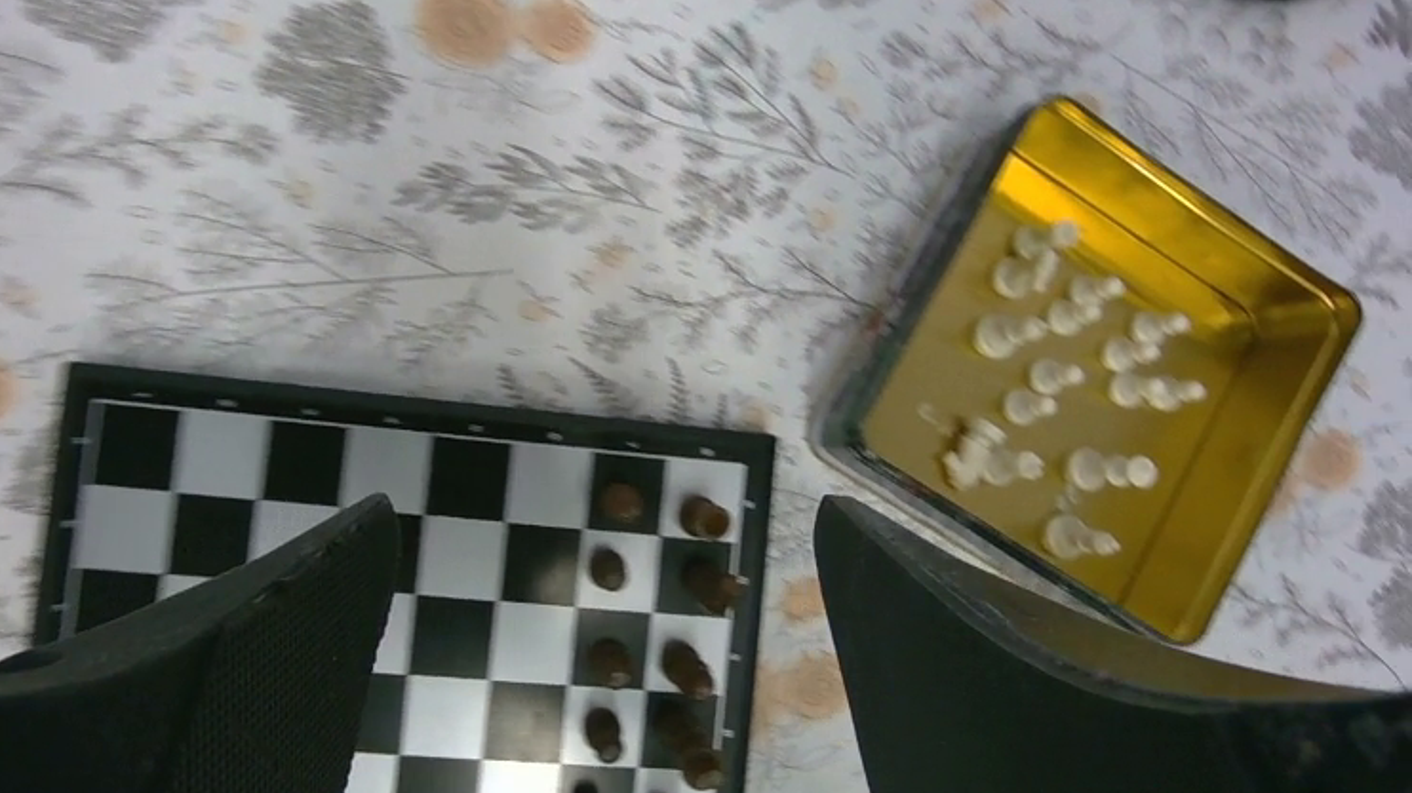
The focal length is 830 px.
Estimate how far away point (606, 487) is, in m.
0.336
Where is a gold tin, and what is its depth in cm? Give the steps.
Location: (1201, 269)
Edges: (923, 264), (1285, 467)
Size in the image = √((1285 - 923)² + (467 - 264)²) = 415 px
Actual size ≈ 17.5 cm
Distance from the camera = focal length × actual size / size in the image = 830 × 17.5 / 415 = 35.0 cm
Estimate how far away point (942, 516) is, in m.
0.337
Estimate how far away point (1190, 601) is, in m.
0.336
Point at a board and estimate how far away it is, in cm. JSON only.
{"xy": [210, 464], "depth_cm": 31.6}
